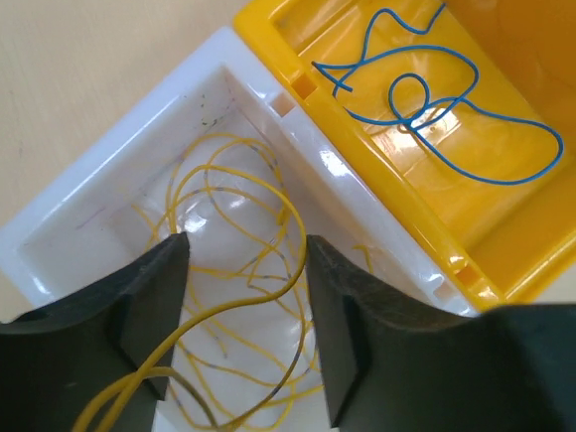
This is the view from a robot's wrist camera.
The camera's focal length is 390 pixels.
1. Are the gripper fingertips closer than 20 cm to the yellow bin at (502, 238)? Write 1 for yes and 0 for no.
1
